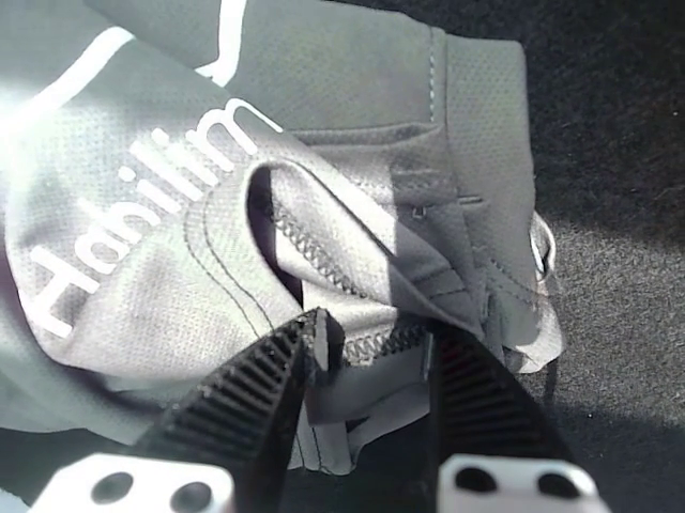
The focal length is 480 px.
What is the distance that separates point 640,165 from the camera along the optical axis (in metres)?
0.147

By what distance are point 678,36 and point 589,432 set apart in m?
0.164

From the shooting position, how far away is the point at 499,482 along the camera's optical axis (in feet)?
0.241

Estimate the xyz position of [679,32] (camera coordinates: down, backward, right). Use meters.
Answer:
(-0.057, -0.126, 0.089)

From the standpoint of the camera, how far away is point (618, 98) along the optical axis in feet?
0.448

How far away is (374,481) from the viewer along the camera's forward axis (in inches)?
9.56

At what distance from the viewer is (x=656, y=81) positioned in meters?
0.134

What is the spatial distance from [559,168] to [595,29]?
0.129ft

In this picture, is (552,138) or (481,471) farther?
(552,138)

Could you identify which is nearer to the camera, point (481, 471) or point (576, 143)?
point (481, 471)

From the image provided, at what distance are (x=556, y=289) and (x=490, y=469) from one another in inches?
4.48

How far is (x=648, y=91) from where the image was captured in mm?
135

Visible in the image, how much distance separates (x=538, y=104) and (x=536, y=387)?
0.119 m

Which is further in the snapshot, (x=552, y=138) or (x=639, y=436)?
(x=639, y=436)

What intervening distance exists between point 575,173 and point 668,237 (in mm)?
42

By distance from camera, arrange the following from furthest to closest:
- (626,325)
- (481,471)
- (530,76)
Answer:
(626,325) → (530,76) → (481,471)

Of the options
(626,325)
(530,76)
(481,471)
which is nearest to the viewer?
(481,471)

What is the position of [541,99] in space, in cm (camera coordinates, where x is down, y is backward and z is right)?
(-4.2, -13.8, 5.7)

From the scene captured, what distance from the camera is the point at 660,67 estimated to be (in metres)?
0.132

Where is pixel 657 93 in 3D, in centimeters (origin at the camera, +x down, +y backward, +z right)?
(-4.3, -13.5, 8.9)

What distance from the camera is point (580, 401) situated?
8.05 inches

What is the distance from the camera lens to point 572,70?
13.3cm

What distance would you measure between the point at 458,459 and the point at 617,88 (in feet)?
0.370
